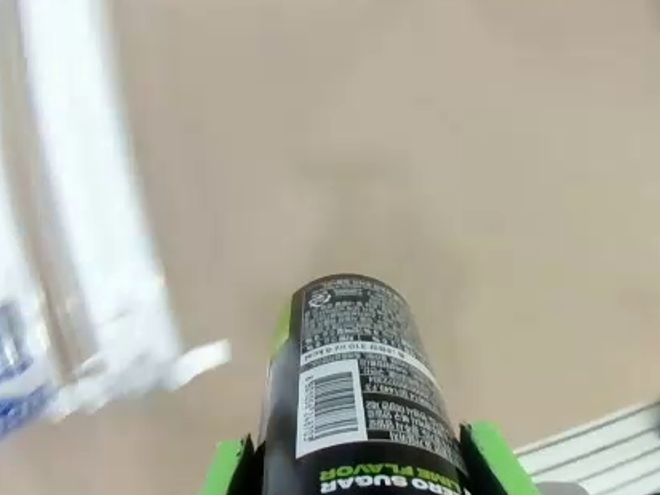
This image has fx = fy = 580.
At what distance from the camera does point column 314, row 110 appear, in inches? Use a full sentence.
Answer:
The range from the camera to point column 314, row 110 is 17.1 inches.
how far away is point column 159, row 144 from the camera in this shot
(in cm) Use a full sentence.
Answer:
Point column 159, row 144 sits 43.7 centimeters from the camera.
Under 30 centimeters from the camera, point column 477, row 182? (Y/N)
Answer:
N.
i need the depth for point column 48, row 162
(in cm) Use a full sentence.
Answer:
In camera coordinates, point column 48, row 162 has a depth of 43.4 centimeters.
